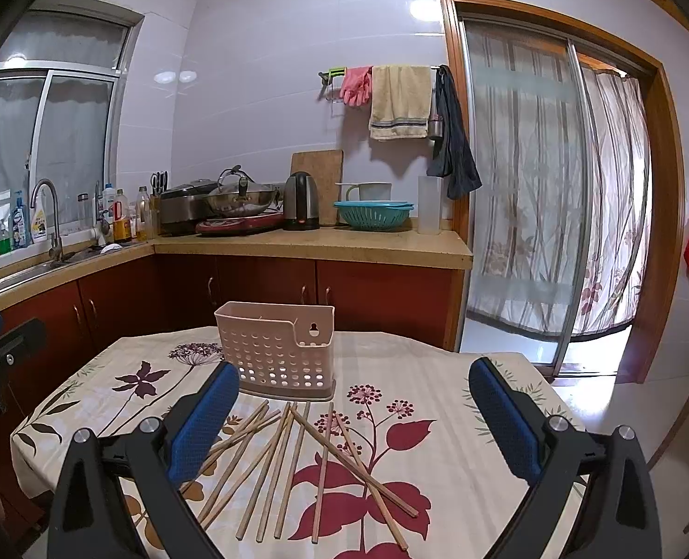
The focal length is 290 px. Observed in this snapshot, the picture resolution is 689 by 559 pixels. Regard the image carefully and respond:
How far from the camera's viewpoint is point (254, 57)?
3.926ft

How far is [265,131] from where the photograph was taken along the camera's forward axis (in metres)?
1.30

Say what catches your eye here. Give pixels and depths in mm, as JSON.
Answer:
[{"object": "holder", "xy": [276, 352], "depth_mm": 411}]

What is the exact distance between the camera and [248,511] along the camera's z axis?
223 millimetres

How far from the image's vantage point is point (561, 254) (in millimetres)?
1176

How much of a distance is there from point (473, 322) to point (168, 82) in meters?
2.46

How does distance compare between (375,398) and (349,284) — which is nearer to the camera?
(375,398)

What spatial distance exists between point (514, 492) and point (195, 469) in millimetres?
357

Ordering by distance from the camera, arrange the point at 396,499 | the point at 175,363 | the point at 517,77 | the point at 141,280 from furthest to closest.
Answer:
the point at 517,77 > the point at 141,280 > the point at 175,363 > the point at 396,499

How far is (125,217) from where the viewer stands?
1110mm

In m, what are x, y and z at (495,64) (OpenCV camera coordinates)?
(0.803, -1.175, 1.046)

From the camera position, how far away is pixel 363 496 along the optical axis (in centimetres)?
25.7

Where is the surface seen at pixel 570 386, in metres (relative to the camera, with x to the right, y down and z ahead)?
(1.341, 0.635, 1.205)

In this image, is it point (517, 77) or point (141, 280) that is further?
point (517, 77)

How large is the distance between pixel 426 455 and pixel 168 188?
198.1cm

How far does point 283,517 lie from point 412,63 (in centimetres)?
153.0

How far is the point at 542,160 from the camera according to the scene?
111.1 cm

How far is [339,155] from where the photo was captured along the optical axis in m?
1.21
